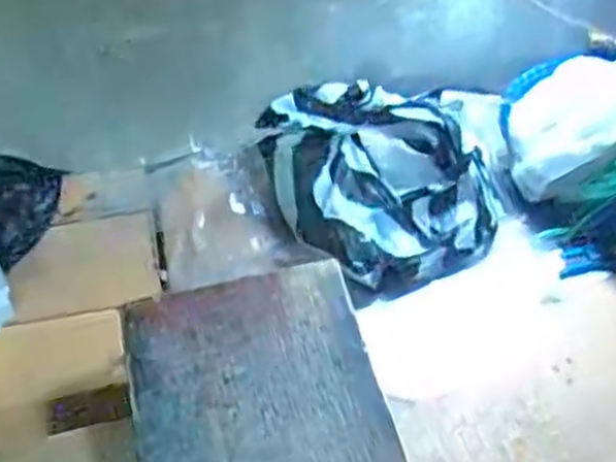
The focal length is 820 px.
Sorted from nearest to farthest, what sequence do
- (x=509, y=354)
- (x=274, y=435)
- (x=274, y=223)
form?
(x=274, y=435)
(x=509, y=354)
(x=274, y=223)

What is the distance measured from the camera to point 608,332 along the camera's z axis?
0.692 meters

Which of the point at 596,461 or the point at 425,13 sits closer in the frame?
the point at 596,461

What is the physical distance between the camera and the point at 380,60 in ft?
2.737

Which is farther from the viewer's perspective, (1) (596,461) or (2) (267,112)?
(2) (267,112)

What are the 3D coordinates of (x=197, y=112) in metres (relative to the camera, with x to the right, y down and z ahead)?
(-0.111, -0.119, 0.821)

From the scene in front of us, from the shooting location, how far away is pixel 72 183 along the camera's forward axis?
81.2 centimetres

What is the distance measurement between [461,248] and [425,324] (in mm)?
77

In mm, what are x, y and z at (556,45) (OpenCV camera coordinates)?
(236, -176, 772)

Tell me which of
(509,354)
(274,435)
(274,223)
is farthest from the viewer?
(274,223)

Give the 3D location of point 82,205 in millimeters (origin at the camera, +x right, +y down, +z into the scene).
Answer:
(-221, -25, 800)

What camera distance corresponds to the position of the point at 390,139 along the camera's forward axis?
0.762 meters

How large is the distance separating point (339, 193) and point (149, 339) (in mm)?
220

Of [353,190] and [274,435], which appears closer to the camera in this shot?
[274,435]

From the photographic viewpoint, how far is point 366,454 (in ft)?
1.834

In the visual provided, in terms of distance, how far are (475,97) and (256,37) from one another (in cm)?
23.4

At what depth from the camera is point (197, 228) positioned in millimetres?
787

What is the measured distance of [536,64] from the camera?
0.795 m

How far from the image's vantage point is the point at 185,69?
0.799 m

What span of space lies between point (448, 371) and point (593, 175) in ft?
0.738

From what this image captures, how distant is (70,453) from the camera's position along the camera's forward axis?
606 mm

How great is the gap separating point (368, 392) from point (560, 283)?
0.767ft

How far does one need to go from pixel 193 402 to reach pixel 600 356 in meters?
0.336
